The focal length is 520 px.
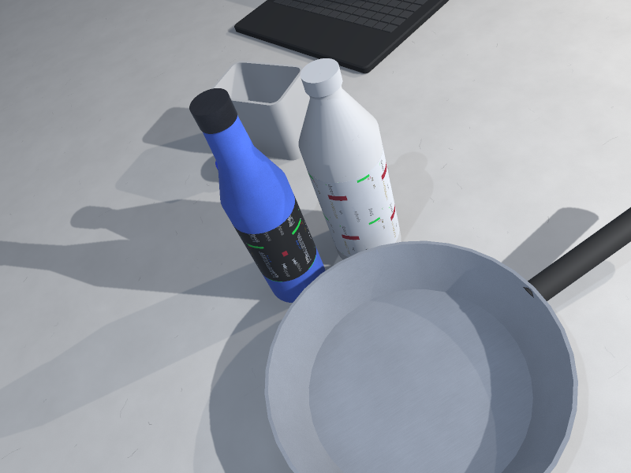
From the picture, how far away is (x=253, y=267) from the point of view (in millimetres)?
567

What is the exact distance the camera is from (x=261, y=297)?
540mm

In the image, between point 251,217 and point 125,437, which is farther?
point 125,437

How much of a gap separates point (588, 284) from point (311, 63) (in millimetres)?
307

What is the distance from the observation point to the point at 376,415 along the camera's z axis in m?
0.43

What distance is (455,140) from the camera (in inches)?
23.94

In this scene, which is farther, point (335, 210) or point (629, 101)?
point (629, 101)

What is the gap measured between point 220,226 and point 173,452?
0.849 ft

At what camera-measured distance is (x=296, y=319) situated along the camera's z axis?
46.9 cm

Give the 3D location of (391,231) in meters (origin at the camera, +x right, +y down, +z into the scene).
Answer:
(0.074, -0.005, 0.505)

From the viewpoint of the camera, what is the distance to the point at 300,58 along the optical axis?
0.80 metres

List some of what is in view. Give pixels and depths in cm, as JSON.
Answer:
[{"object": "pan", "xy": [429, 362], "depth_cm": 44.8}, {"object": "bottle", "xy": [346, 163], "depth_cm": 41.7}, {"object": "bin", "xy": [264, 118], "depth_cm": 61.6}]

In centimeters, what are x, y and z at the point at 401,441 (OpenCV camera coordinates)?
(6.8, 16.3, 41.4)

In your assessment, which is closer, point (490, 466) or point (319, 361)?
point (490, 466)

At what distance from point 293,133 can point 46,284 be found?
353 millimetres

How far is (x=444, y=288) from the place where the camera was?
484 mm

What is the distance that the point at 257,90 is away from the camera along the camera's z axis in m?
0.69

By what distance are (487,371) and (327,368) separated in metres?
0.14
